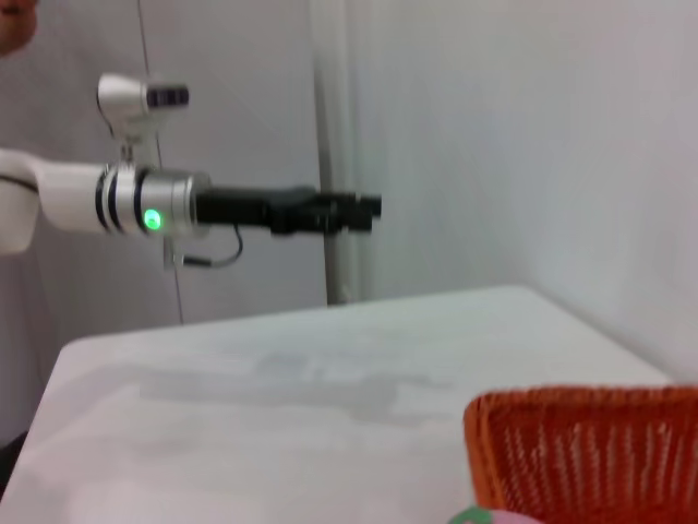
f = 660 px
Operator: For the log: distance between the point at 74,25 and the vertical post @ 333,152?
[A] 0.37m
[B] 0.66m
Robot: [B] 0.66m
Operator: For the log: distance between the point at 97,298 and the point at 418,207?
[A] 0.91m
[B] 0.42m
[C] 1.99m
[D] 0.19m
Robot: [A] 0.91m
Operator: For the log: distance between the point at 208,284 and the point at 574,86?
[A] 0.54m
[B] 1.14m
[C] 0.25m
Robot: [B] 1.14m
